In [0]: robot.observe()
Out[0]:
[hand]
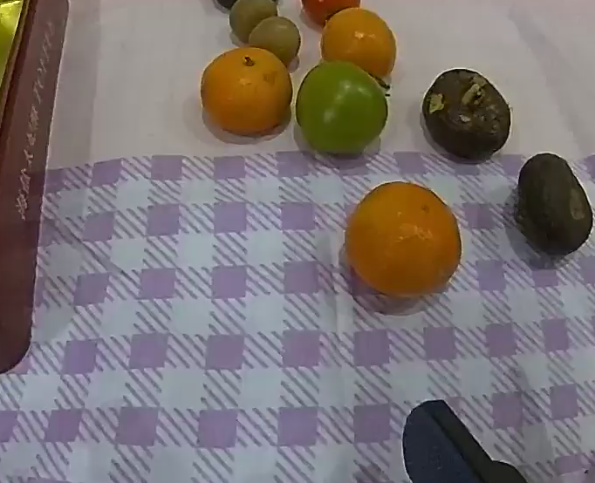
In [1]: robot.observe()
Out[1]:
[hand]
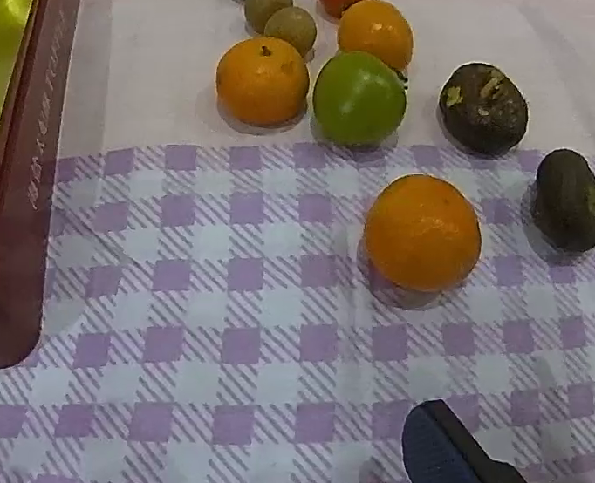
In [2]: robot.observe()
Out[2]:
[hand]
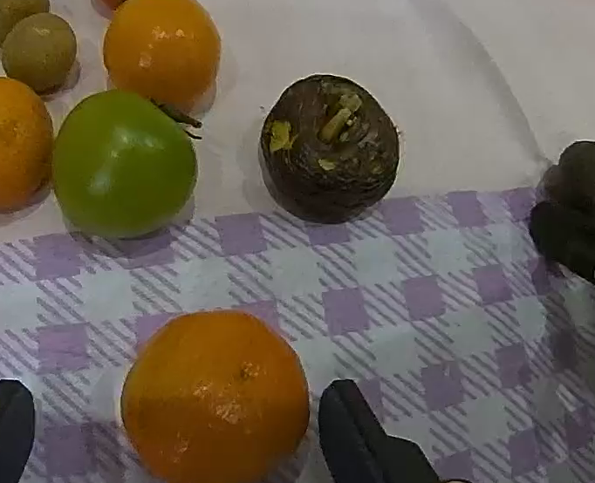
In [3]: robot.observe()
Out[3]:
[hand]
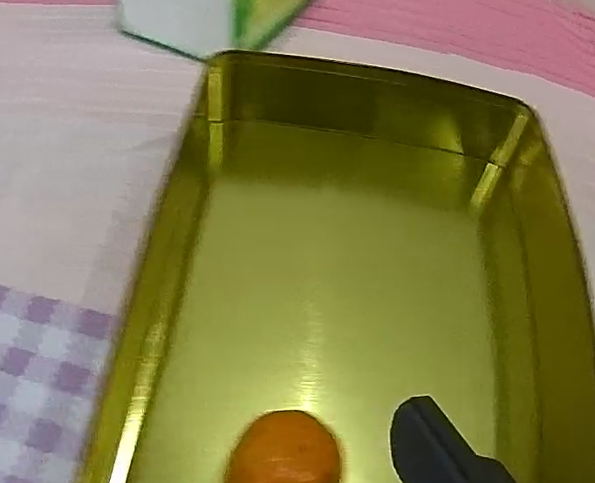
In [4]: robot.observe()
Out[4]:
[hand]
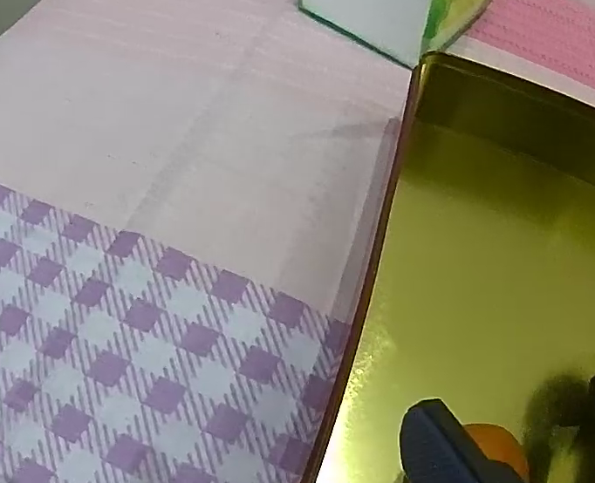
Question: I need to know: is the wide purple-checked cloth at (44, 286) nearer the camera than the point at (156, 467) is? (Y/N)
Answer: N

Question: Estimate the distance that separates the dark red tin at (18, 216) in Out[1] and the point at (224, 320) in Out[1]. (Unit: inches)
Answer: Best guess: 3.0 inches.

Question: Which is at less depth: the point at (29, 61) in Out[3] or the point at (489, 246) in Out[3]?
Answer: Looks like the point at (489, 246) in Out[3].

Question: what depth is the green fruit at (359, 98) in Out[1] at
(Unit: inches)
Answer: The camera is 7.8 inches from the green fruit at (359, 98) in Out[1].

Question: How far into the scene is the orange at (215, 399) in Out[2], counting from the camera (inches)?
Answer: Looks like 3.9 inches.

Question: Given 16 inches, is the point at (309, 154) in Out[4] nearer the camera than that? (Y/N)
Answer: Y

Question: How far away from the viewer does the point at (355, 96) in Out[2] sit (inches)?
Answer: I'd estimate 5.7 inches.

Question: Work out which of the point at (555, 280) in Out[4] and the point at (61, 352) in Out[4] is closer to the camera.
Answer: The point at (61, 352) in Out[4] is closest.

